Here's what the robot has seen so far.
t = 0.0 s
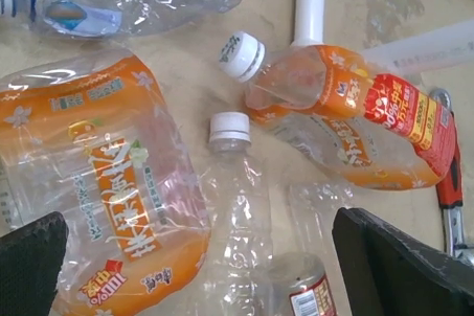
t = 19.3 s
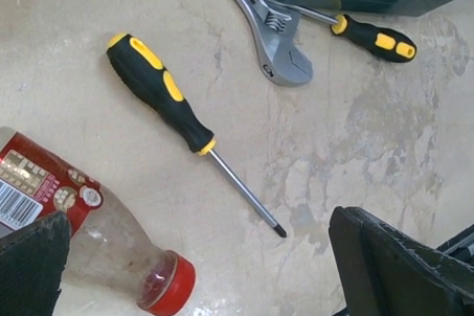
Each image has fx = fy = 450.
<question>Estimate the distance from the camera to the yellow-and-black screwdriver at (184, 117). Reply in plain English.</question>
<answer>Depth: 32.3 centimeters.</answer>
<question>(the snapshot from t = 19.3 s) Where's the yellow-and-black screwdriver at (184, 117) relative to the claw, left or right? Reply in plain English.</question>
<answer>The yellow-and-black screwdriver at (184, 117)? left.</answer>
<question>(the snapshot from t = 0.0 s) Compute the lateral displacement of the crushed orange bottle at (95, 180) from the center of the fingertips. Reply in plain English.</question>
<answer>Something like 6.7 centimeters to the left.</answer>
